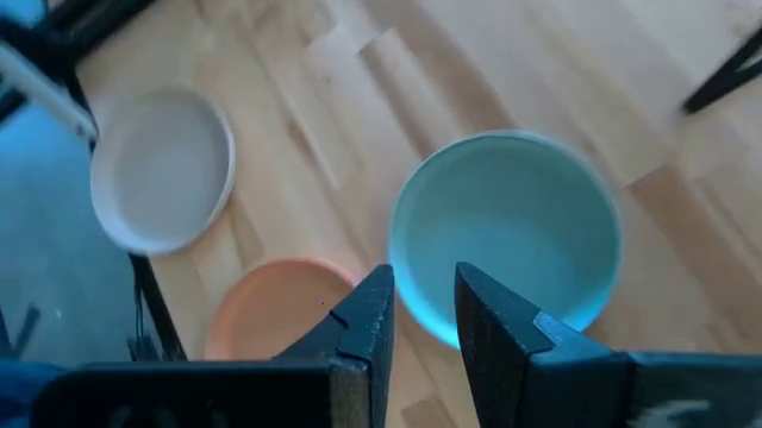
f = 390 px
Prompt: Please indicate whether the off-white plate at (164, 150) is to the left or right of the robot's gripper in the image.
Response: Left

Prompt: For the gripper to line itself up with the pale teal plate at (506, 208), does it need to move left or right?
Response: Right

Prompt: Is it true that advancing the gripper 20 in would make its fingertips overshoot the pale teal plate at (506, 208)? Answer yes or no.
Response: Yes

